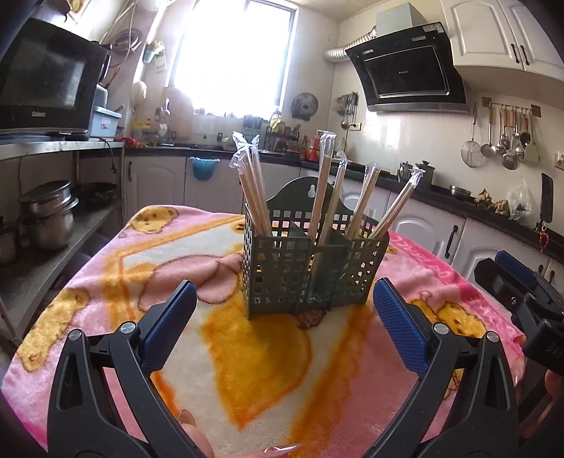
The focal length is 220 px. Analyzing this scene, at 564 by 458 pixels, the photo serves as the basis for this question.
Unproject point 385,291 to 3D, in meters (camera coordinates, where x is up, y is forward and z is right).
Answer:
(-0.033, 0.095, 0.051)

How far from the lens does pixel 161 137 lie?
1357mm

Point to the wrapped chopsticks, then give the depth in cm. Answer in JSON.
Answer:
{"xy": [320, 191], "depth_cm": 20.7}

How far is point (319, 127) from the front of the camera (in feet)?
6.87

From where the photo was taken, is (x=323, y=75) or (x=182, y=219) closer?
(x=182, y=219)

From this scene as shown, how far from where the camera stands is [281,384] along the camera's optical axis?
157 mm

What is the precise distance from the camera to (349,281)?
267 millimetres

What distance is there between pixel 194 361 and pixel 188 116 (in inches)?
75.15

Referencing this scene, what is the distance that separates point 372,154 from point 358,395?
1.79 metres

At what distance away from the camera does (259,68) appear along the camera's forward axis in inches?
69.52

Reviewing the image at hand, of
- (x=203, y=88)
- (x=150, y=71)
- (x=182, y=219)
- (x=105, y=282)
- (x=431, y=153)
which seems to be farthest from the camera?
(x=203, y=88)

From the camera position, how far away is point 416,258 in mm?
485

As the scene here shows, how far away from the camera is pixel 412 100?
1.12 metres

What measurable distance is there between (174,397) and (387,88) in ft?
6.05

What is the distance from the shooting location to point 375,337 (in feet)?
0.73

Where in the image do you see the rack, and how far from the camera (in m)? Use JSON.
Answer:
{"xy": [282, 271], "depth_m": 0.233}

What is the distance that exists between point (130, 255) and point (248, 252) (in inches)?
9.51

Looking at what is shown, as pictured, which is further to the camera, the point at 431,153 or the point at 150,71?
the point at 150,71

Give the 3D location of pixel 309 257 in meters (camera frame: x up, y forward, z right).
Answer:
(-0.035, 0.233, 0.031)
